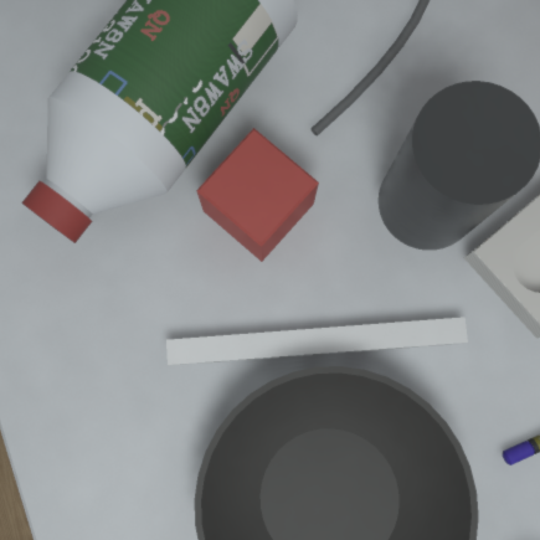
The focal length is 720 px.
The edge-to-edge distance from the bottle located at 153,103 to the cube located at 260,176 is 1.3 cm.
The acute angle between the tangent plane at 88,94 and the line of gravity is 76°.
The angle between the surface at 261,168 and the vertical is 90°.
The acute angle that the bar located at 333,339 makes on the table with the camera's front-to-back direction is 84°.
